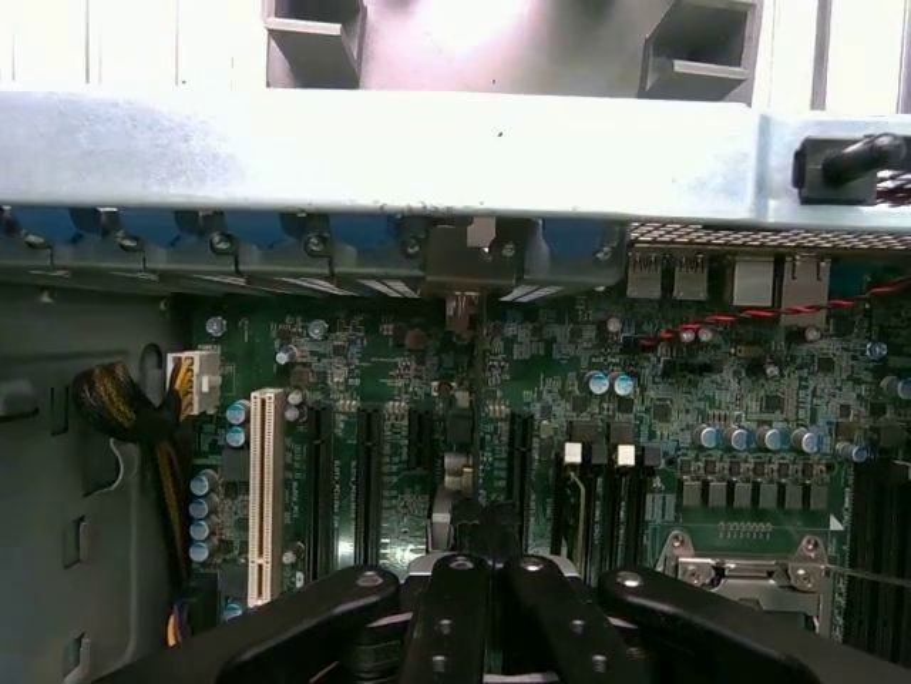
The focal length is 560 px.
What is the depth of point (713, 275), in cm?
21.7
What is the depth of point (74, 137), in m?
0.08
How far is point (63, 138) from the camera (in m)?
0.08
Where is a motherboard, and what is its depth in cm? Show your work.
Pixel: (693, 452)
Endpoints: (196, 445), (854, 467)
Span in the image = sqrt((854 - 196)**2 + (467 - 445)**2) = 658 px
Actual span ~ 27.2 cm
Distance = focal length * actual span / span in the image = 560 * 27.2 / 658 = 23.1 cm
